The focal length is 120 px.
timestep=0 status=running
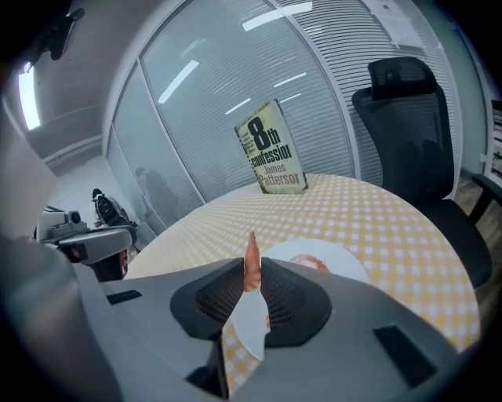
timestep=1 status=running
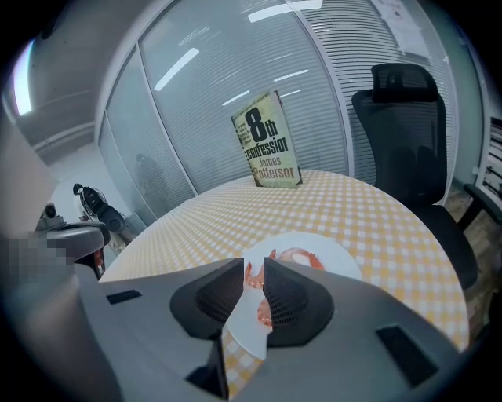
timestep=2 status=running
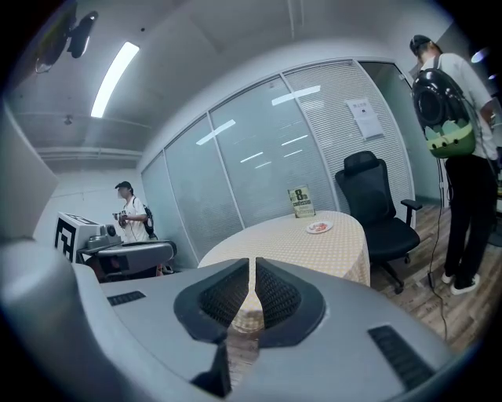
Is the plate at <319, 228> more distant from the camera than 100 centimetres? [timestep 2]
No
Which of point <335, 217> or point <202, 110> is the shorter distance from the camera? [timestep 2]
Point <335, 217>
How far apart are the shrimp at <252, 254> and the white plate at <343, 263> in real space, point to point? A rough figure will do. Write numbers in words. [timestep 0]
Eleven centimetres
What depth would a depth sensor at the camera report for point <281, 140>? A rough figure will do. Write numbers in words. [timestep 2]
One hundred seventeen centimetres
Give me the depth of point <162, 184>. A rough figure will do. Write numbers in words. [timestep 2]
One hundred eighty-six centimetres
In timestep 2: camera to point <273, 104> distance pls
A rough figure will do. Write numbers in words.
One hundred thirteen centimetres
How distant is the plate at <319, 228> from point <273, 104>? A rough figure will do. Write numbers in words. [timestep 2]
One hundred thirty-seven centimetres
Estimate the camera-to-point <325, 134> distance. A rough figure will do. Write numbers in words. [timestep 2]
One hundred one centimetres
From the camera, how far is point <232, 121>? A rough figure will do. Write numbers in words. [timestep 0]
Fifty-nine centimetres
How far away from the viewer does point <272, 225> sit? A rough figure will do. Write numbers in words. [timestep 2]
One hundred one centimetres
